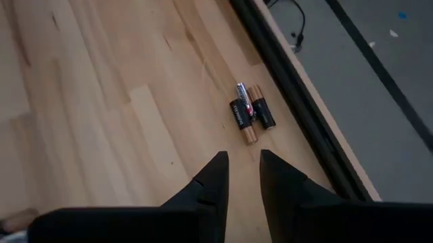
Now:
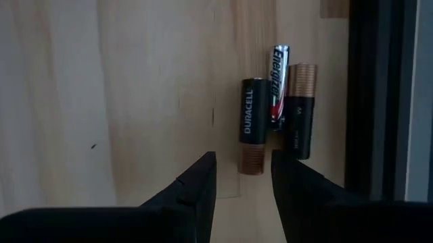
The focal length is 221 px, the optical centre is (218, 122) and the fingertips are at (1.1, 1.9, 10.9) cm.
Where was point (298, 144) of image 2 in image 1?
[266, 120]
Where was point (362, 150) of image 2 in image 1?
[298, 110]
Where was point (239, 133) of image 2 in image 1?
[238, 126]
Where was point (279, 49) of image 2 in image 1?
[239, 85]
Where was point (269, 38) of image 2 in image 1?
[232, 82]
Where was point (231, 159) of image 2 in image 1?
[240, 140]
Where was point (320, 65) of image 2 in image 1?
[259, 84]
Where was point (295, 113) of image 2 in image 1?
[259, 107]
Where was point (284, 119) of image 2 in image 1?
[255, 112]
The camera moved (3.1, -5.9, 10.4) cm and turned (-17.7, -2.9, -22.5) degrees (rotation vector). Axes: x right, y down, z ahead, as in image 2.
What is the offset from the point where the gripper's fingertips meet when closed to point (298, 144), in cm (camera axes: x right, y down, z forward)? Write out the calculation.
Same point in image 1: (266, 120)
Lens distortion: small
Corrected for the turn = (266, 120) rotated by (17.7, 2.9, 22.5) degrees = (290, 73)
Parallax in y = 73 − 144 = -71 px
Pixels from centre = 73 − 122 = -49 px
Depth = (focal length × move down − pixels from centre × move ahead) ÷ parallax = (221 × (-5.9) − (-49) × 10.4) ÷ (-71) = (-1303.9 − (-509.6)) ÷ (-71) = -794.3 ÷ (-71) = 11.2 cm
Right of the camera = (x − centre x) × depth ÷ focal length = (298 − 218) × 11.2 ÷ 221 = 4.1 cm
Down from the camera = (y − centre y) × depth ÷ focal length = (144 − 122) × 11.2 ÷ 221 = 1.1 cm
From the fingertips = (right, down, depth) − fingertips = (4.1, 1.1, 11.2) − (1.1, 1.9, 10.9) = (3.0, -0.8, 0.3) cm
If I closed now, would that point be between the fingertips? maybe
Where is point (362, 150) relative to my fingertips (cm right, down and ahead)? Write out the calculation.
Same point in image 1: (298, 110)
Lens distortion: small
Corrected for the turn = (298, 110) rotated by (17.7, 2.9, 22.5) degrees = (327, 76)
Parallax in y = 76 − 150 = -74 px
Pixels from centre = 76 − 122 = -46 px
Depth = (focal length × move down − pixels from centre × move ahead) ÷ parallax = (221 × (-5.9) − (-46) × 10.4) ÷ (-74) = (-1303.9 − (-478.4)) ÷ (-74) = -825.5 ÷ (-74) = 11.2 cm
Right of the camera ≈ 7.5 cm
Down from the camera ≈ 1.4 cm
From the fingertips = (right, down, depth) − fingertips = (7.5, 1.4, 11.2) − (1.1, 1.9, 10.9) = (6.4, -0.5, 0.3) cm
If I closed now, would that point be between the fingertips? no
